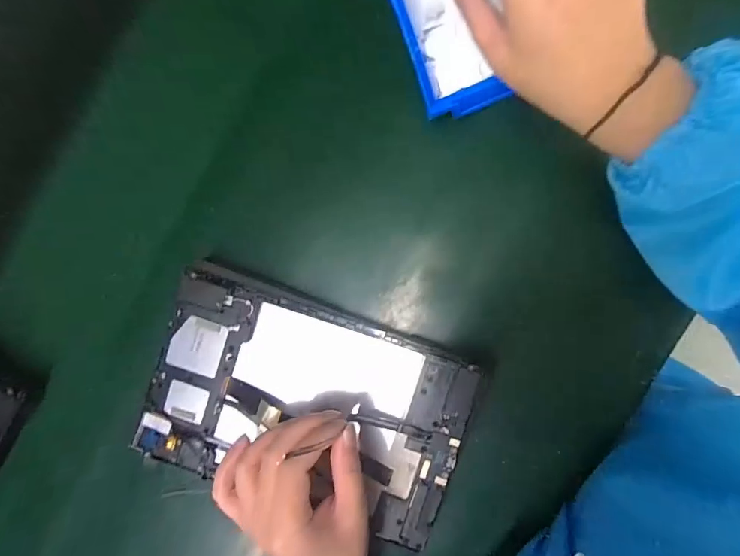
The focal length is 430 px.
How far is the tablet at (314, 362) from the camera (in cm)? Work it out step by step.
Opposite edges: (157, 360), (455, 464)
Actual span ≈ 24.2 cm
Apparent span = √((455 − 157)² + (464 − 360)²) = 316 px
Depth = focal length × actual span / apparent span = 430 × 24.2 / 316 = 32.9 cm
